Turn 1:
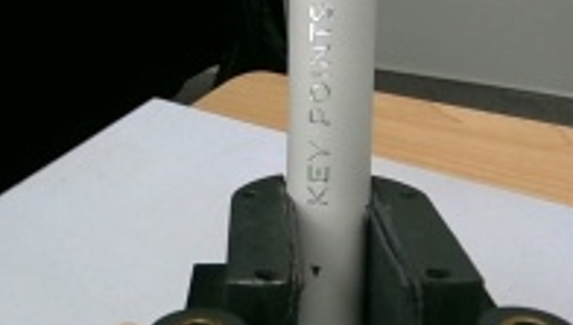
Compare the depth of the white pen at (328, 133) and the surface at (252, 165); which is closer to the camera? white pen at (328, 133)
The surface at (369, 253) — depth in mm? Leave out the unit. 94
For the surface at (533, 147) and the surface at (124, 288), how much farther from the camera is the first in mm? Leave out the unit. 61
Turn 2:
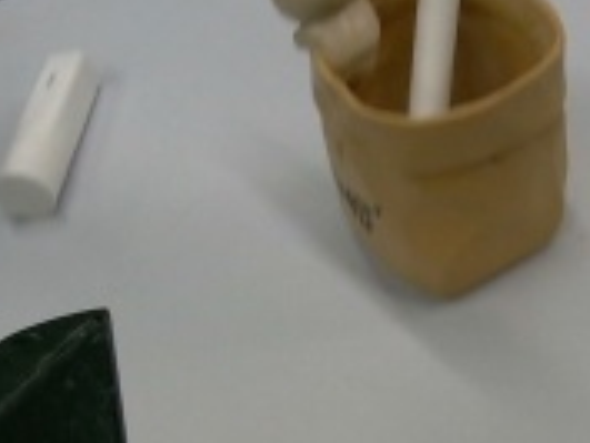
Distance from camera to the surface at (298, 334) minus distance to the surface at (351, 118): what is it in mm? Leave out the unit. 48
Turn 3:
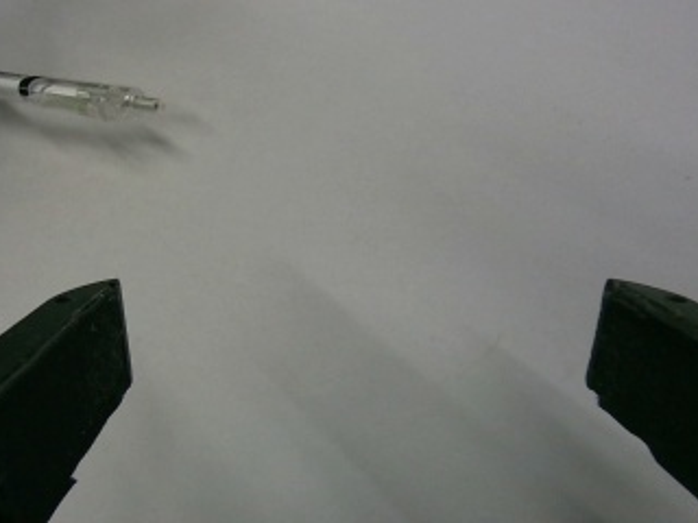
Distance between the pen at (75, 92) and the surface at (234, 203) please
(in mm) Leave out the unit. 84
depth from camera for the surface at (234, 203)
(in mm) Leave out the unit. 167
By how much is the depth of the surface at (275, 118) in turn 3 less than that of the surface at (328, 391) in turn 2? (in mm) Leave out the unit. 36
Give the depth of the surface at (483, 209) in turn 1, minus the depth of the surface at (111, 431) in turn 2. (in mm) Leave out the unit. 219
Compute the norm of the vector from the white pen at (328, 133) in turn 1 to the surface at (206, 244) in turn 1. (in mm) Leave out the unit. 249
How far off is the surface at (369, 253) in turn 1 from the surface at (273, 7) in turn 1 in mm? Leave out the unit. 1281
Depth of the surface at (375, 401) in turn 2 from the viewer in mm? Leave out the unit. 217
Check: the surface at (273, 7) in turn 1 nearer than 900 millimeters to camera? No
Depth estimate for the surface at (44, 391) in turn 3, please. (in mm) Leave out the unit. 63
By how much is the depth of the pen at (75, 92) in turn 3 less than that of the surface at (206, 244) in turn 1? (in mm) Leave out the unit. 151
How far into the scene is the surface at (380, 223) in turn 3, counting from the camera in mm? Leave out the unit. 156
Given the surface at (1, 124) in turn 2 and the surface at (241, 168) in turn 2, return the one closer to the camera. surface at (241, 168) in turn 2
